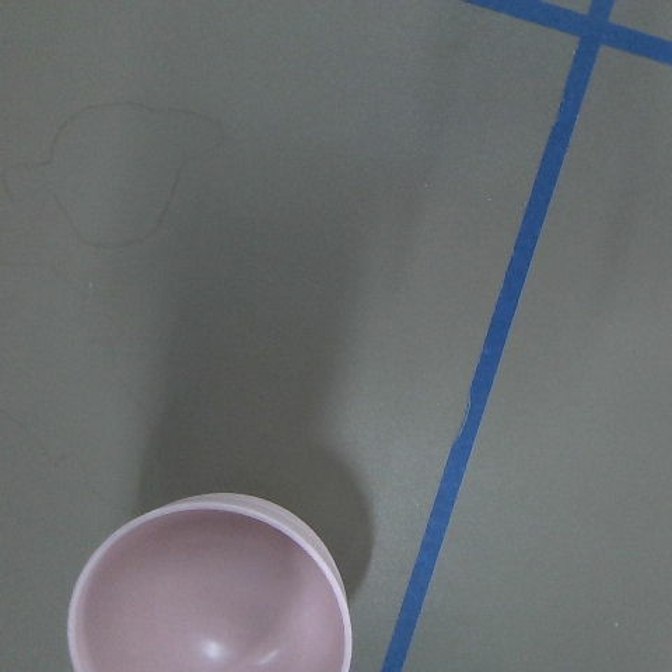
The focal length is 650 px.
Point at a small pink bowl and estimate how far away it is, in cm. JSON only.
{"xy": [206, 594], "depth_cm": 32.3}
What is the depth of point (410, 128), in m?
0.31
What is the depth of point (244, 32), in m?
0.30
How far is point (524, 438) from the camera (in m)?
0.32
